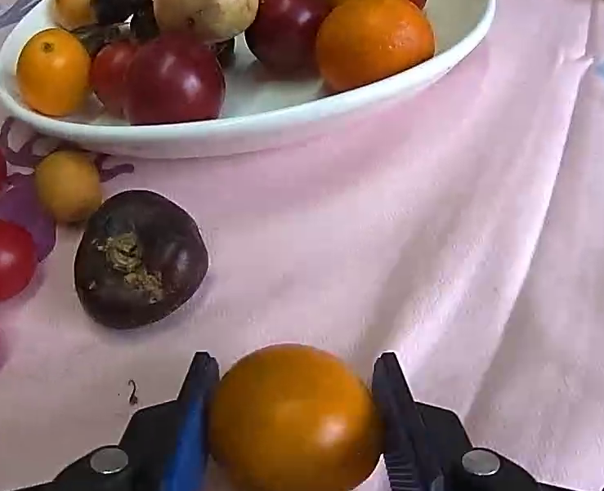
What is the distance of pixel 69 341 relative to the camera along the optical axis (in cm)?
14.8

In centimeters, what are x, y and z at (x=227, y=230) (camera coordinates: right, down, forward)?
(-2.5, -0.5, 17.1)

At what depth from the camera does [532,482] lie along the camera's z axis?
7.1cm

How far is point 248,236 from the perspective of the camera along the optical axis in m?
0.168

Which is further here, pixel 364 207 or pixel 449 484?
pixel 364 207

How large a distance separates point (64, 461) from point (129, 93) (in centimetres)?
12.8

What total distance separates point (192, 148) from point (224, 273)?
0.142 ft

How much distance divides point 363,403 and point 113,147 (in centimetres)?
12.1

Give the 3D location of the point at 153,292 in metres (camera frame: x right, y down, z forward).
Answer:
(-0.043, 0.014, 0.140)

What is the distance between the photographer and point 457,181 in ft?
0.573

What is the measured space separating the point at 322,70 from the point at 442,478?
0.154 meters

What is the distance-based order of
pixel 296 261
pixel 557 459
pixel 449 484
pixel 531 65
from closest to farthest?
1. pixel 449 484
2. pixel 557 459
3. pixel 296 261
4. pixel 531 65

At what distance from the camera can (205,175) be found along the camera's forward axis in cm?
18.8

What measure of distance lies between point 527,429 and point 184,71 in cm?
15.5

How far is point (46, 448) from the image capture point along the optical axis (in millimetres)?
125

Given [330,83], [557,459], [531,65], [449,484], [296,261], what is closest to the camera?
[449,484]

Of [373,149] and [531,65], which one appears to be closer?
[373,149]

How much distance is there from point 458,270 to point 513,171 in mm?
53

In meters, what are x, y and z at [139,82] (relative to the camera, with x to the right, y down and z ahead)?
(-0.059, -0.059, 0.168)

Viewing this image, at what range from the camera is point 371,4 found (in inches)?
6.69

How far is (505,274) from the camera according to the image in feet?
0.482

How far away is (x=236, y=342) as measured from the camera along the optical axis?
143mm

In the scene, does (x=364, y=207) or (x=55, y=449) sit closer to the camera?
(x=55, y=449)
